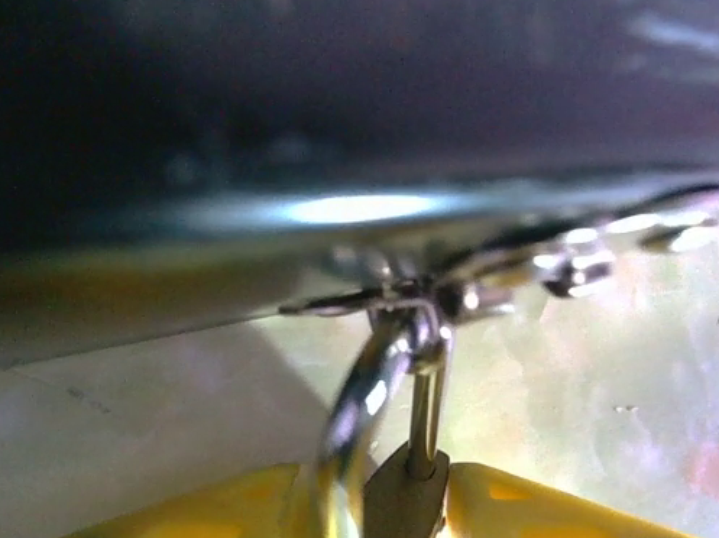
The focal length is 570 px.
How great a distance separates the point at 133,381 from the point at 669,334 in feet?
0.51

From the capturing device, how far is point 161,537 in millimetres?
69

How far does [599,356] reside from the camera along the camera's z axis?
0.498 ft

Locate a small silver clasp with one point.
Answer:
(559, 258)

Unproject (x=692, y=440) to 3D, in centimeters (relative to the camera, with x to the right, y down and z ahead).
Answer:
(10.0, 5.2, 16.7)

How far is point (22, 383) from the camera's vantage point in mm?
83

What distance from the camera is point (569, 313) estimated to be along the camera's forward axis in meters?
0.15

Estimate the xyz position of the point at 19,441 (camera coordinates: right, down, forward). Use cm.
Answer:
(-4.9, 2.5, 8.1)

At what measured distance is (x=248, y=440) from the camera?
3.87 inches

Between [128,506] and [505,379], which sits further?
[505,379]

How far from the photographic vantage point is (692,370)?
0.17 m

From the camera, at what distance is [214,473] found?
94mm

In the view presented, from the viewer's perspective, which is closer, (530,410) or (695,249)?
(530,410)

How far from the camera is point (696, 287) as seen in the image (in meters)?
0.18

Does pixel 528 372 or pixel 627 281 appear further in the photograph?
pixel 627 281

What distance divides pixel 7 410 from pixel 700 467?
0.589ft

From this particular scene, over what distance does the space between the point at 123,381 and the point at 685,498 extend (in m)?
0.16

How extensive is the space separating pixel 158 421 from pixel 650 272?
5.82 inches
